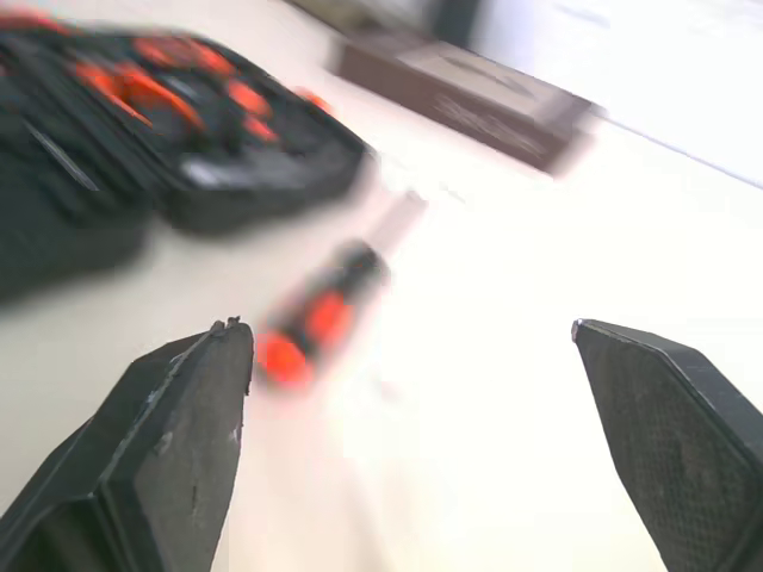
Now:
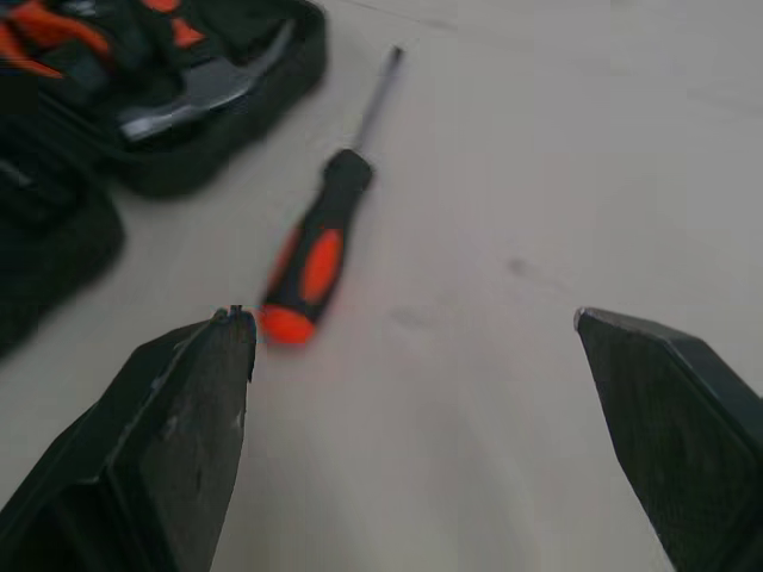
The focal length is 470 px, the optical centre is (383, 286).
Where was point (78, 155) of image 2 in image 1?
[135, 177]
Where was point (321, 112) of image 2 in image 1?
[343, 215]
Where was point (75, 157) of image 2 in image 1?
[133, 178]
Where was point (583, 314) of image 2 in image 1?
on the gripper
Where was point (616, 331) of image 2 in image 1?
on the gripper
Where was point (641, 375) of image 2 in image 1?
on the gripper
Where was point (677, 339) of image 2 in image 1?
on the gripper
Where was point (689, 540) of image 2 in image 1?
on the gripper
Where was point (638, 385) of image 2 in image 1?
on the gripper
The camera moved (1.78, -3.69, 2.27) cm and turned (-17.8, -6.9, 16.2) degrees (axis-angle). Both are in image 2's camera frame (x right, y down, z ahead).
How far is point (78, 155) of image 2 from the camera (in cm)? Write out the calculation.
Match in image 1: (135, 177)
Lens distortion: small
Corrected for the turn = (135, 177) rotated by (17.8, 6.9, -16.2) degrees = (140, 94)
Shift in x = 140 - 78 = 62 px
Pixels from centre = 140 - 383 = -243 px
Depth = (focal length * move right - pixels from centre * move ahead) / shift = (470 * 1.78 - (-243) * 2.27) / 62 = (836.6 - (-551.61)) / 62 = 1388.21 / 62 = 22.4 cm
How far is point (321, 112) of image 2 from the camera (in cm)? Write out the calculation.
Match in image 1: (343, 215)
Lens distortion: small
Corrected for the turn = (343, 215) rotated by (17.8, 6.9, -16.2) degrees = (356, 63)
Shift in y = 63 - 112 = -49 px
Pixels from centre = 63 - 286 = -223 px
Depth = (focal length * move down - pixels from centre * move ahead) / shift = (470 * (-3.69) - (-223) * 2.27) / (-49) = (-1734.3 - (-506.21)) / (-49) = -1228.09 / (-49) = 25.1 cm
